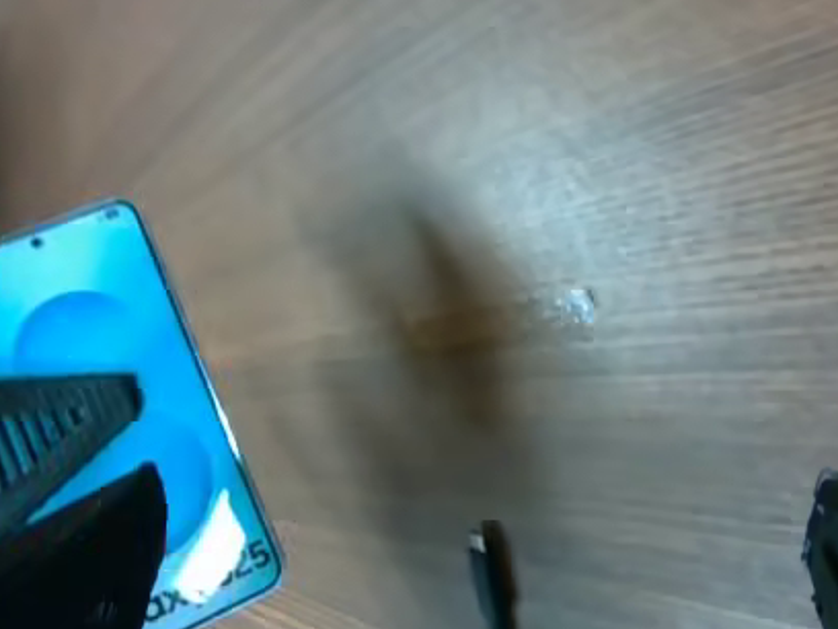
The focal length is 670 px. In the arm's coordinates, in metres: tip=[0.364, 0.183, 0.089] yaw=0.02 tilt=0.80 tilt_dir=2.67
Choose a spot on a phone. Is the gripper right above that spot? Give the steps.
Phone: at (58, 305)
Spot straight below the gripper: (756, 376)
Offset right in the picture: about -0.188 m
Offset up in the picture: about 0.010 m
Picture right, in the arm's axes = (cos(yaw), sin(yaw)) = (cos(0.02), sin(0.02)) = (1.000, 0.020)
Picture up, in the arm's axes = (-sin(yaw), cos(yaw)) = (-0.020, 1.000)
Move = offset right * picture right + offset up * picture up = -0.188 * (1.000, 0.020) + 0.010 * (-0.020, 1.000) = (-0.188, 0.006) m
New position = tip + move = (0.364, 0.183) + (-0.188, 0.006) = (0.176, 0.189) m
Length of the move = sqrt((-0.188)^2 + 0.006^2) = 0.188 m
Lined up (within 0.02 m)? 0.188 >= 0.02, so no
